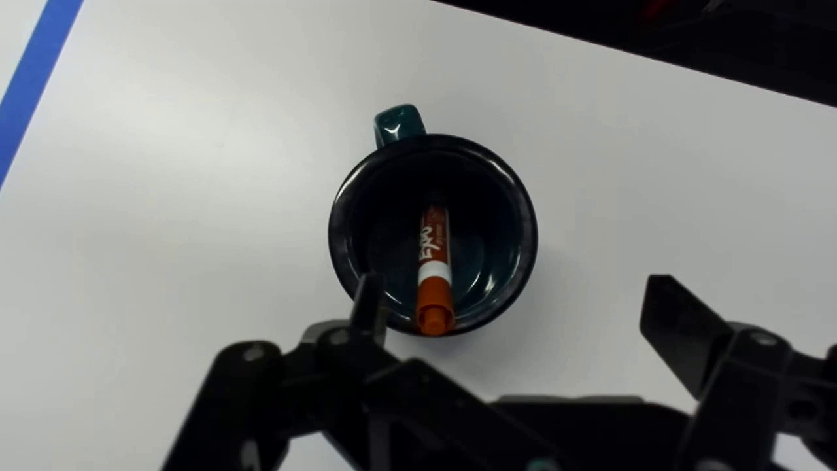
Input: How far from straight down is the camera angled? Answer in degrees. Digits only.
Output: 10
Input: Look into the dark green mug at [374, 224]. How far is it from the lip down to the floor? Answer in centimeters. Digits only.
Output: 8
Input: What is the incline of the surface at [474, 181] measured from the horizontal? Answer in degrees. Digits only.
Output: 84
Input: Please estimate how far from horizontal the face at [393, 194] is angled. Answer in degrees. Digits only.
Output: 83
